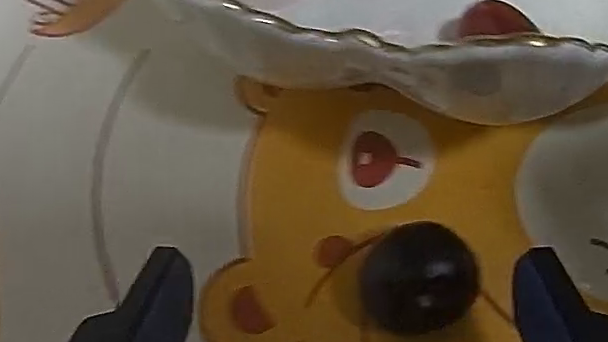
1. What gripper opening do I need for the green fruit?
not visible
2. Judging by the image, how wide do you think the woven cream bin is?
no woven cream bin in view
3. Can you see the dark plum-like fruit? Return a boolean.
true
